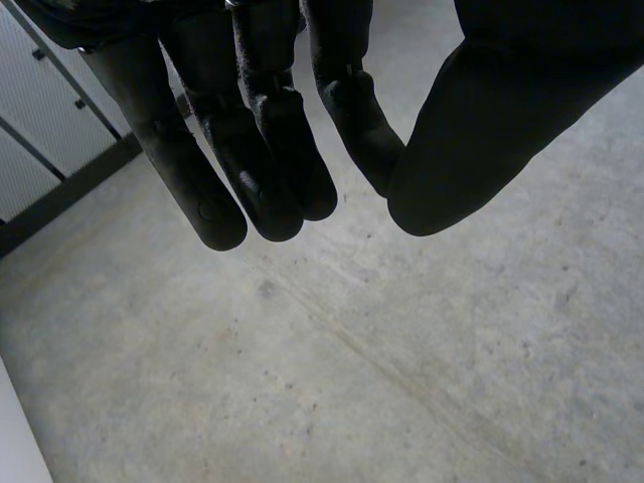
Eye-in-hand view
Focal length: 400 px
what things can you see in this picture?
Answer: robot hand, grey floor, light ribbed panels with dark frame
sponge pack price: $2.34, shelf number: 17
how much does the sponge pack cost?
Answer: the sponge pack costs $2.34.
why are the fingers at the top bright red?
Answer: they aren't red, the fingers are black.
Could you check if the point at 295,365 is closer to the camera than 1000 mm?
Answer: Yes
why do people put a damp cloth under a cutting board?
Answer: it keeps the board from sliding around while they chop.
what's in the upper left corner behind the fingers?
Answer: it's a light grey ribbed panel surface with dark framing.
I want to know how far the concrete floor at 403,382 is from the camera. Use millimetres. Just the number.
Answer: 709
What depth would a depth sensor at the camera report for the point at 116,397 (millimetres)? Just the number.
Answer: 840
